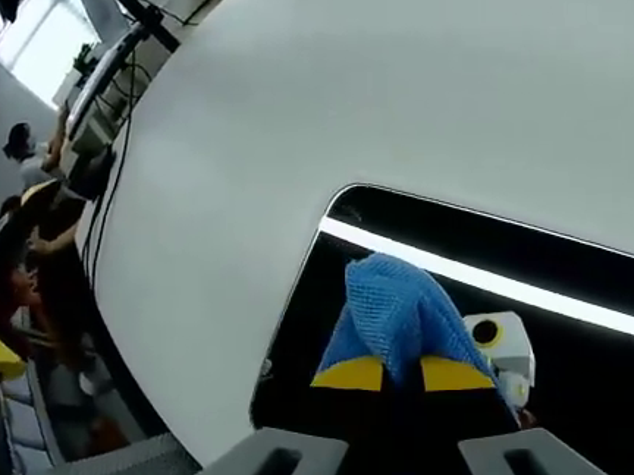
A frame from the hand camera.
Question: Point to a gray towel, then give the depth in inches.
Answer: not visible

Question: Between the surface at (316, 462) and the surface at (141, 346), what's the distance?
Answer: 9.8 inches

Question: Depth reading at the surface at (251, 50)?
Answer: 12.2 inches

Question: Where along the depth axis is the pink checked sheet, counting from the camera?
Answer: not found

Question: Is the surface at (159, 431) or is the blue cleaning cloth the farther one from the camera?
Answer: the surface at (159, 431)

